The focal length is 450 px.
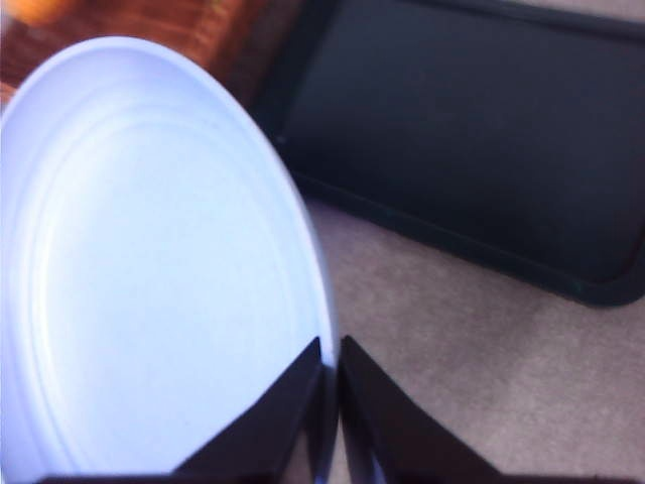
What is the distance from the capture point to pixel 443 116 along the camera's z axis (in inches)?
11.23

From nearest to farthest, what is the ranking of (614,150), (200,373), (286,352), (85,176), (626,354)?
(286,352)
(200,373)
(85,176)
(626,354)
(614,150)

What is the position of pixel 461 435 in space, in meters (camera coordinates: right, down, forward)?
(0.069, 0.102, 0.240)

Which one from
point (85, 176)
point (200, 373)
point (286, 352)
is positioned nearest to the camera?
point (286, 352)

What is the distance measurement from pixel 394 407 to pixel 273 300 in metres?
0.076

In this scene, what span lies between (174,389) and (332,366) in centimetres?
10.2

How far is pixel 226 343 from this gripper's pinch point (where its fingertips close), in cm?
5.7

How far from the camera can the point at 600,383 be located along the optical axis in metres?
0.226

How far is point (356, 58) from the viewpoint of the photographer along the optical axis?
1.041ft

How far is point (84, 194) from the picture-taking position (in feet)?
0.661

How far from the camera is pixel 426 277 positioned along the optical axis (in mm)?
266

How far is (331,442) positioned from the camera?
10.4 cm

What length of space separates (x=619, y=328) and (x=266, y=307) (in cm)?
18.5

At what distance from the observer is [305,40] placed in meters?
0.334

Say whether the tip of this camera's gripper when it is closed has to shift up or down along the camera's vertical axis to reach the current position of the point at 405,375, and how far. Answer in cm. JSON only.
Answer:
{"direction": "down", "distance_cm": 4.7}

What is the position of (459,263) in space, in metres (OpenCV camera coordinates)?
(0.074, 0.013, 0.262)

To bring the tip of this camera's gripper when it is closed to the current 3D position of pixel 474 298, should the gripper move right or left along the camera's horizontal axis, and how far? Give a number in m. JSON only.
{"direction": "right", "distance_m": 0.079}

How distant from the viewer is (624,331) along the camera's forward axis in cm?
22.9

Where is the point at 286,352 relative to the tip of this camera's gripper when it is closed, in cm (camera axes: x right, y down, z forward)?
(-1.5, 0.7, 2.4)

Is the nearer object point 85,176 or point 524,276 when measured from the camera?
point 85,176

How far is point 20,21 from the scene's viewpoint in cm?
35.9

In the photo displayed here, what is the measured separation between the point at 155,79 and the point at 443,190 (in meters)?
0.173

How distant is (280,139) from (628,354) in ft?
0.792

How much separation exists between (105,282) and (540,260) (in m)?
0.216

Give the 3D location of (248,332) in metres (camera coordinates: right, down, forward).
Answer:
(-0.029, 0.032, 0.158)

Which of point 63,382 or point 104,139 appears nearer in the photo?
point 104,139

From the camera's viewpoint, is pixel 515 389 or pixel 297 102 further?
pixel 297 102
